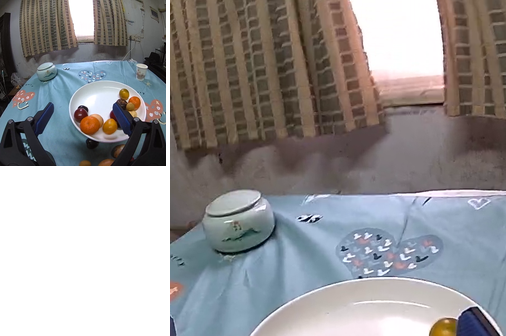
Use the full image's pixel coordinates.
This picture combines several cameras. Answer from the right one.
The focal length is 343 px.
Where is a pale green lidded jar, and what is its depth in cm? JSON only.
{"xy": [239, 223], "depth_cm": 59.2}
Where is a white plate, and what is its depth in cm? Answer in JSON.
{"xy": [361, 319], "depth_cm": 38.2}
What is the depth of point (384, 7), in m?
0.95
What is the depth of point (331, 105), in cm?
104.2
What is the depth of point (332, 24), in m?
0.93
